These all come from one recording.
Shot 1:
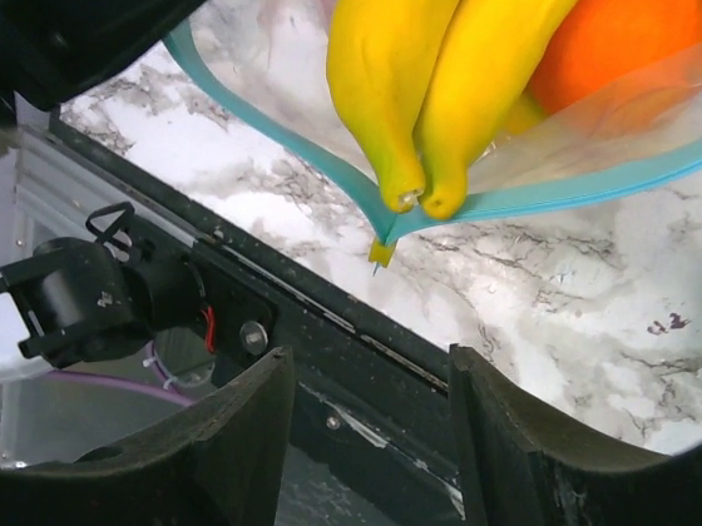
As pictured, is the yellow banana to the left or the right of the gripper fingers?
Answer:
right
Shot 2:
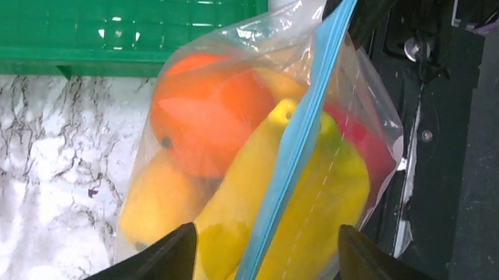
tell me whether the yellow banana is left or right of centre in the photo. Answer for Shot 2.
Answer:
right
